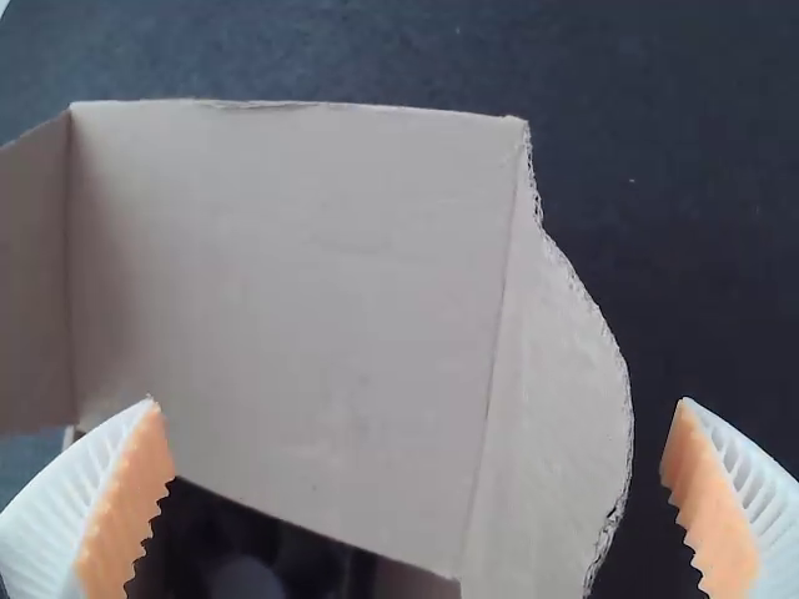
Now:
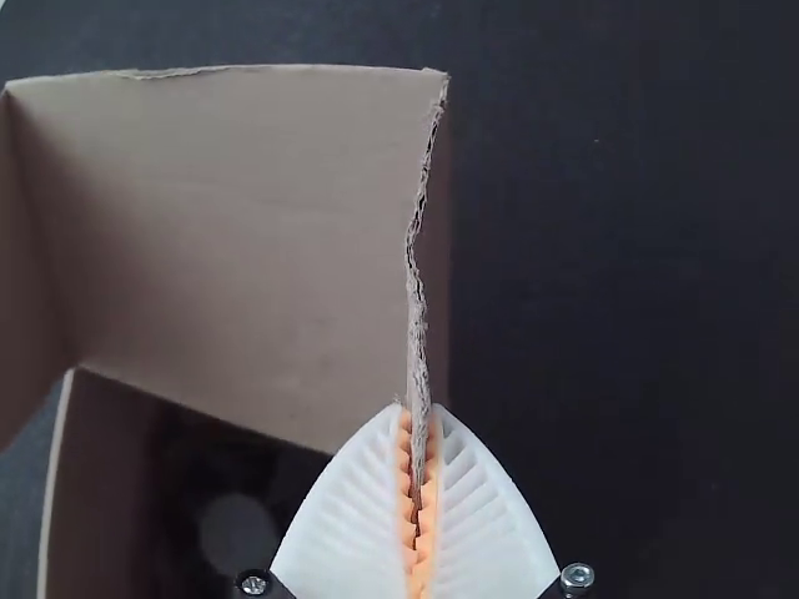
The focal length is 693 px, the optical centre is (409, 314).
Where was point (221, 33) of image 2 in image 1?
[230, 53]
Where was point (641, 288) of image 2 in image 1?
[670, 348]
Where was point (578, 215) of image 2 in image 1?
[607, 267]
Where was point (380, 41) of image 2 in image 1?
[398, 68]
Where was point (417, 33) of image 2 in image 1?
[438, 59]
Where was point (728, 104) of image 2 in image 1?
[766, 146]
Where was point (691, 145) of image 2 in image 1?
[727, 191]
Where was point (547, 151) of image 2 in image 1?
[576, 196]
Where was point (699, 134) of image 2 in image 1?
[736, 179]
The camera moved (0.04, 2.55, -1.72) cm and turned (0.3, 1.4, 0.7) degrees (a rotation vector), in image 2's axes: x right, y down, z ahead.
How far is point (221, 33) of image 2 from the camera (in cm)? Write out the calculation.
Match in image 1: (230, 53)
Lens distortion: too large to triangulate
Estimated depth ≈ 39.5 cm
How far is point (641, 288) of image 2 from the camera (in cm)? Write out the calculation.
Match in image 1: (670, 348)
Lens distortion: too large to triangulate
Estimated depth ≈ 28.8 cm
